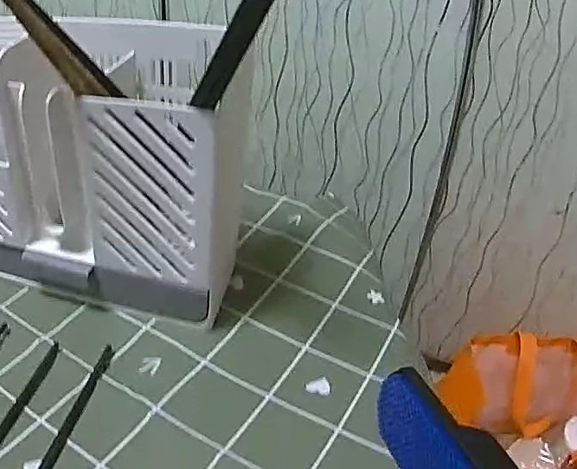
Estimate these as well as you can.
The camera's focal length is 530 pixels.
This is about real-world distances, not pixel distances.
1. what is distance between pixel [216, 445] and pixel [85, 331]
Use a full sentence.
The direct distance between pixel [216, 445] and pixel [85, 331] works out to 0.122 m.
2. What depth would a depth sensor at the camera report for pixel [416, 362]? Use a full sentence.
From the viewpoint of this photo, pixel [416, 362] is 0.356 m away.
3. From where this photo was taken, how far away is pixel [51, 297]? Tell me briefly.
Pixel [51, 297] is at a depth of 0.353 m.
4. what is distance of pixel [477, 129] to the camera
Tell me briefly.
Pixel [477, 129] has a depth from the camera of 0.641 m.
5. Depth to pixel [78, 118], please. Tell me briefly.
The z-distance from the camera to pixel [78, 118] is 0.265 m.
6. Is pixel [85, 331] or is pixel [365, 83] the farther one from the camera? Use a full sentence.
In terms of distance to the camera, between pixel [85, 331] and pixel [365, 83] the larger belongs to pixel [365, 83].
